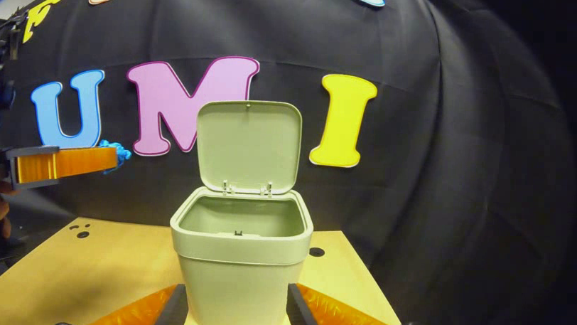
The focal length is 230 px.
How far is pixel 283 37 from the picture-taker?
0.51m

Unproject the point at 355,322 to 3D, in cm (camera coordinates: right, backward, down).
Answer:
(4.1, -8.4, 8.7)

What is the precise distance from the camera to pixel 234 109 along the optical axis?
1.287 feet

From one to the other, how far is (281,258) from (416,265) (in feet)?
2.06

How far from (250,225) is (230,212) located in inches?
2.27

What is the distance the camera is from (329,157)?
0.65 m

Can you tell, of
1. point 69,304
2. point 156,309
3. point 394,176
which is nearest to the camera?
point 156,309

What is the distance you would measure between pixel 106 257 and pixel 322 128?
78.2cm

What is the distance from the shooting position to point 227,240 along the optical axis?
260 millimetres

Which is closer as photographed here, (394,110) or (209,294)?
(209,294)

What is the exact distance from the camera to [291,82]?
0.56 m

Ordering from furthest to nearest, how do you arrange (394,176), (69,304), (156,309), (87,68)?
(394,176), (87,68), (69,304), (156,309)

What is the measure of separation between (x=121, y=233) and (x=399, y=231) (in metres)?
1.01

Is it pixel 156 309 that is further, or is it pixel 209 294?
pixel 209 294

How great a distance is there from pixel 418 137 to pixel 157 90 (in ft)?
2.53

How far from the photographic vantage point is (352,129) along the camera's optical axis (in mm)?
620

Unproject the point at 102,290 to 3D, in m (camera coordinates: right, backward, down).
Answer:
(-0.450, -0.333, 0.356)

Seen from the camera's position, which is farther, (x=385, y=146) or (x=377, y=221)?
(x=377, y=221)

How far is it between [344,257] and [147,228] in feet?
2.32

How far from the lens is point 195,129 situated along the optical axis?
55.9 cm

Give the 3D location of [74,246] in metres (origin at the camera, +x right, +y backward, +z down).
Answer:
(-0.720, -0.464, 0.307)

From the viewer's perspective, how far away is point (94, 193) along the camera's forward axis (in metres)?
0.58

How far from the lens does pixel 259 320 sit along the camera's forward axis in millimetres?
306
